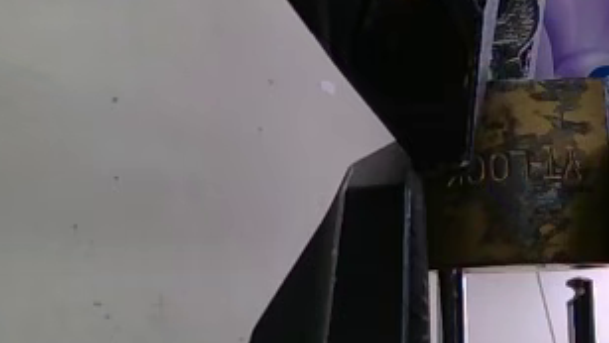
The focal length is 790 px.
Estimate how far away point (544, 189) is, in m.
0.09
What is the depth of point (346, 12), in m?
0.09
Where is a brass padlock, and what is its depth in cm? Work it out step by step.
Position in the image: (526, 203)
Endpoints: (515, 81), (520, 263)
Size in the image = √((520 − 515)² + (263 − 81)²) = 182 px
Actual size ≈ 2.3 cm
Depth = focal length × actual size ÷ size in the image = 790 × 2.3 ÷ 182 = 10.0 cm
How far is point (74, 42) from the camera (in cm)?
22.0
